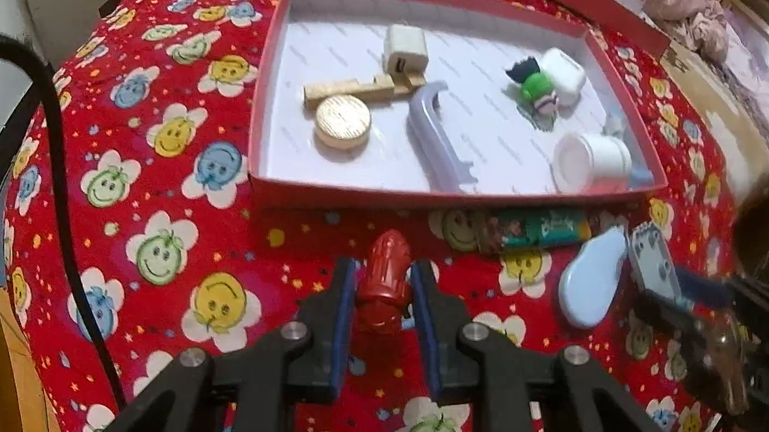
What's the grasp width for the white charger cube at (406, 54)? [centimeters] Leave out the unit. -> 2.6
dist the white cup at (588, 162) to the white charger cube at (406, 54)? [centimeters] Leave out the unit. -> 12.6
Depth of the white cup at (588, 162) from the viewer? [centimeters] Leave out the unit. -> 16.5
